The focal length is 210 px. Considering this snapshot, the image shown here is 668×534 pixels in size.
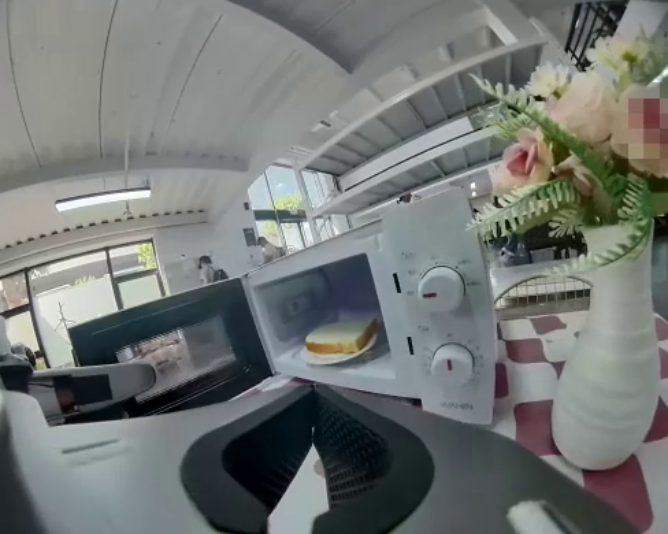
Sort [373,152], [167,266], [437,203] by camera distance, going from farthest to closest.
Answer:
[167,266] → [373,152] → [437,203]

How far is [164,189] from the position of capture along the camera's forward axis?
2596 mm

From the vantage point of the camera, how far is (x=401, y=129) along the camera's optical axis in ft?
4.742

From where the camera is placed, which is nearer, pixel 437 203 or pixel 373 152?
pixel 437 203

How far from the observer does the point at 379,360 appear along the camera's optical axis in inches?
12.09

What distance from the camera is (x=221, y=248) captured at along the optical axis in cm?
397.1

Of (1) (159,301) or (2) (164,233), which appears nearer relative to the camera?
(1) (159,301)

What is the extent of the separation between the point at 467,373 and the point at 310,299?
1.519 feet

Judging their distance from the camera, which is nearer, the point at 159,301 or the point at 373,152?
the point at 159,301

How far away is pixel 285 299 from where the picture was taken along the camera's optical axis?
49.6 centimetres

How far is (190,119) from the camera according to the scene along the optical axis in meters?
1.677

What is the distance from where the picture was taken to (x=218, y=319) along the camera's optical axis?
1.219 feet

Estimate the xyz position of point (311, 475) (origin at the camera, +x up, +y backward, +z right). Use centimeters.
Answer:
(-23.0, -16.4, -2.0)

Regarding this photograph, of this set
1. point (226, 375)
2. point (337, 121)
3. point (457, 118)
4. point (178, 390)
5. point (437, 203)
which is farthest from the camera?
point (337, 121)

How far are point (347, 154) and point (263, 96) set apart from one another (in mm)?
1209

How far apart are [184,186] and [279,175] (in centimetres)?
276.1

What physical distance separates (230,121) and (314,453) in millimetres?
2864

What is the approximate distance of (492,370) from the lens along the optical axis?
0.506 feet

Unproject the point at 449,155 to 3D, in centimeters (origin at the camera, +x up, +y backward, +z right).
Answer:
(66.4, -109.4, 68.5)

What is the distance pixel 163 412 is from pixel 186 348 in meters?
0.132

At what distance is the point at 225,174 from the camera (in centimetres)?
283.7

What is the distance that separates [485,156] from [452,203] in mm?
1562

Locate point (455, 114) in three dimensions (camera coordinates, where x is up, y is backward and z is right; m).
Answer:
(1.169, -1.303, 0.930)
